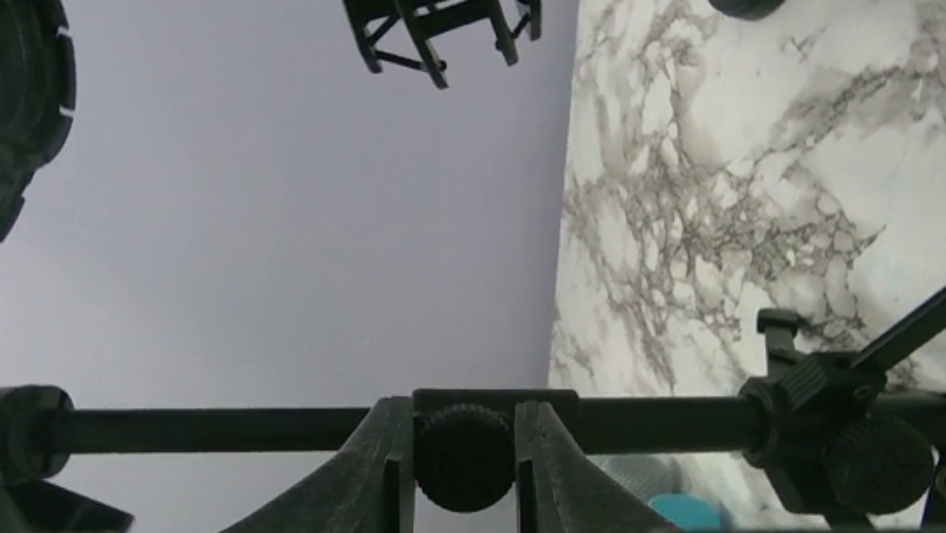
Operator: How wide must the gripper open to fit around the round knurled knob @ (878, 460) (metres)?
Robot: approx. 0.024 metres
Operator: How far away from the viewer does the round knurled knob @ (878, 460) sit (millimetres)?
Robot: approx. 160 millimetres
